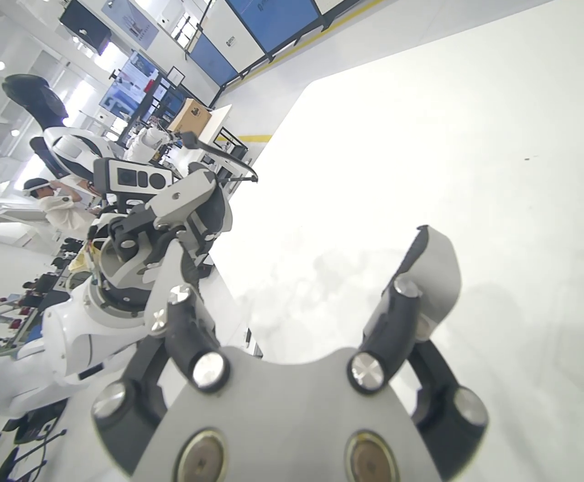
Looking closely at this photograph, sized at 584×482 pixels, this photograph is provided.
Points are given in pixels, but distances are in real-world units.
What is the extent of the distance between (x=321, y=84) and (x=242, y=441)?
2.191ft

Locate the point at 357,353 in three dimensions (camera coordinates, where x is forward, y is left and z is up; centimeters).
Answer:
(6.1, -1.6, -3.8)

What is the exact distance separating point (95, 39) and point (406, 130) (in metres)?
5.406

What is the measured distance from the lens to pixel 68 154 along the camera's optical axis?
3.185 ft

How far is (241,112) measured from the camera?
3314 millimetres

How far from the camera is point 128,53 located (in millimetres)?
3628

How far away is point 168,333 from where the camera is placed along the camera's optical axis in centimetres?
7.1

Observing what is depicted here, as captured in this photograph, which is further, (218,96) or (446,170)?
(218,96)

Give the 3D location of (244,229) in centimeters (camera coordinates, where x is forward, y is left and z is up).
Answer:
(50.5, 15.3, -1.0)

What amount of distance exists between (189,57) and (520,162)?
5630mm

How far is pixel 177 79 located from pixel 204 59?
65.4 cm

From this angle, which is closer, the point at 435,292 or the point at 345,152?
the point at 435,292

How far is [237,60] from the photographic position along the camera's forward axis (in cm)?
371.5

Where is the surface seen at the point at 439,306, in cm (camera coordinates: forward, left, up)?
(7.7, -5.1, -3.1)

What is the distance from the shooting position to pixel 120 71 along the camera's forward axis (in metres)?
3.471

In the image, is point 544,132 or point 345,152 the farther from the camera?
point 345,152

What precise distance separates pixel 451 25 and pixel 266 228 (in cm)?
176.3

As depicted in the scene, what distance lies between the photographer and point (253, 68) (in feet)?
12.589

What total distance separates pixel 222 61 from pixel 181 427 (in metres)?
5.218

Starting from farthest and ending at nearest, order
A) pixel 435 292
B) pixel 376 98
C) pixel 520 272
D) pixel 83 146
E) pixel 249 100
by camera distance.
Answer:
1. pixel 249 100
2. pixel 83 146
3. pixel 376 98
4. pixel 520 272
5. pixel 435 292

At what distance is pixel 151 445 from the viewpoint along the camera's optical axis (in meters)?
0.046

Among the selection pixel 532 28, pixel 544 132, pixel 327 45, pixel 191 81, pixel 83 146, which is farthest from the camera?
pixel 191 81

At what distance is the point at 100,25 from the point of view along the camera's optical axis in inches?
126.81
